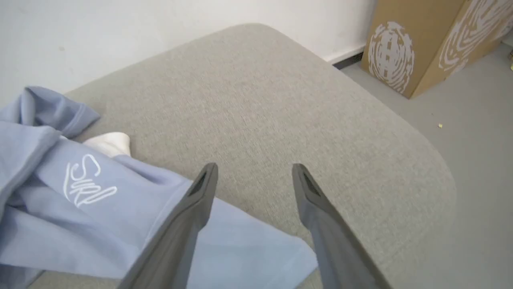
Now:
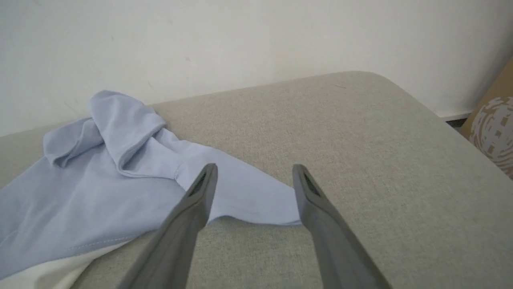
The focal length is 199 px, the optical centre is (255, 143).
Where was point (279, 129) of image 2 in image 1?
[152, 94]
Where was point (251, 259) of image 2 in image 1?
hidden
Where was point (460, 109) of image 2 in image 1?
[355, 44]
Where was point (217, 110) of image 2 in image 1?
[94, 93]
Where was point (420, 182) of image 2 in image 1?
[269, 106]
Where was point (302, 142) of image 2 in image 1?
[172, 100]
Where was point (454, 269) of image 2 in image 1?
[288, 166]
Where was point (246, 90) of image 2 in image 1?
[128, 65]
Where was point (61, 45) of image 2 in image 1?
out of view
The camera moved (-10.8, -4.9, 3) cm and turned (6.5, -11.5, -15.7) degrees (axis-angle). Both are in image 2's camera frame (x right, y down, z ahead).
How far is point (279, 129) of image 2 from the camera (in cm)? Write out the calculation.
In image 1: (152, 94)
Lens distortion: small
Corrected for the turn = (152, 94) rotated by (-6.5, 11.5, 15.7) degrees = (212, 101)
Parallax in x = 212 − 279 = -67 px
Pixels from centre = 212 − 255 = -43 px
Depth = (focal length × move right − pixels from centre × move ahead) ÷ parallax = (199 × (-10.8) − (-43) × 3) ÷ (-67) = (-2149.2 − (-129)) ÷ (-67) = -2020.2 ÷ (-67) = 30.2 cm
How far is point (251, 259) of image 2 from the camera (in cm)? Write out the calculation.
In image 1: hidden, so can't triangulate
Depth ≈ 18.0 cm
